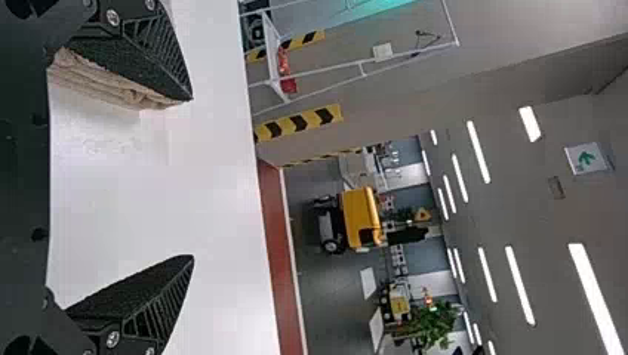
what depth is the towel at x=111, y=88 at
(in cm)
30.2

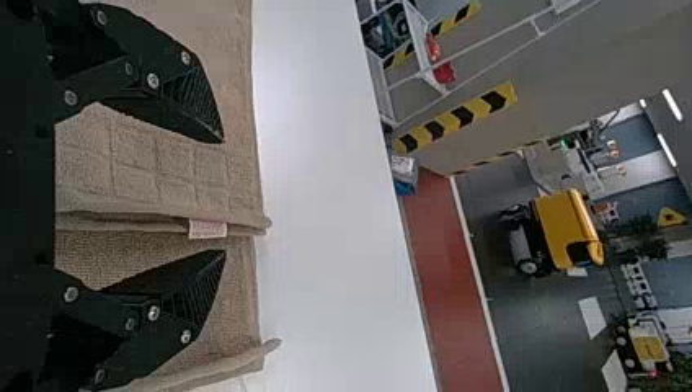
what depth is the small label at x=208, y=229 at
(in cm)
25.0

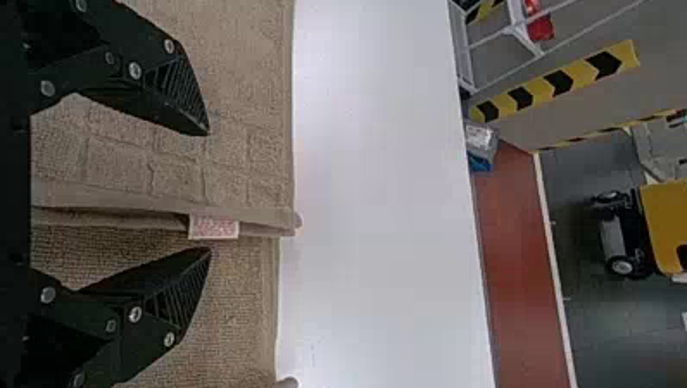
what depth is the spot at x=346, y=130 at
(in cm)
32.2

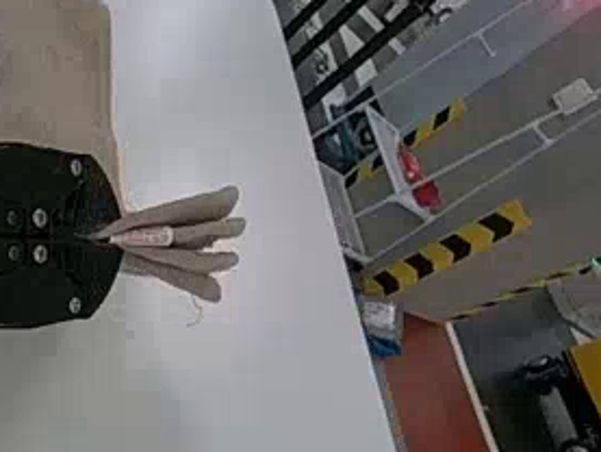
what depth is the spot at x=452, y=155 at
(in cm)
224.1

